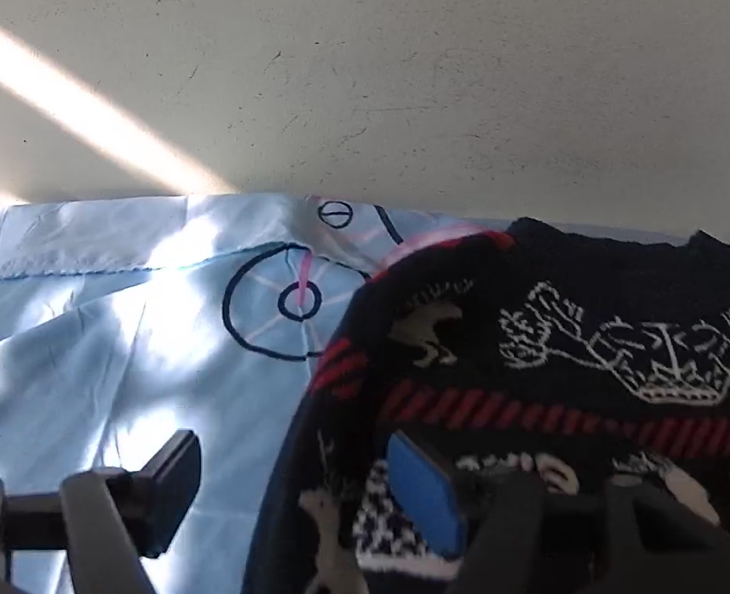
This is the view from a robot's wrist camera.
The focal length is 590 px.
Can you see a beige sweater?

no

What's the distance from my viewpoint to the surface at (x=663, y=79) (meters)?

Somewhere near 0.319 meters.

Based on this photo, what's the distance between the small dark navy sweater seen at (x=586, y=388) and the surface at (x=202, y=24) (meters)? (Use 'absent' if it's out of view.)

Somewhere around 0.268 meters.

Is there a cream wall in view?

yes

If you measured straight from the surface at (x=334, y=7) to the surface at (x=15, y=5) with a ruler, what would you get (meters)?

Somewhere around 0.183 meters.

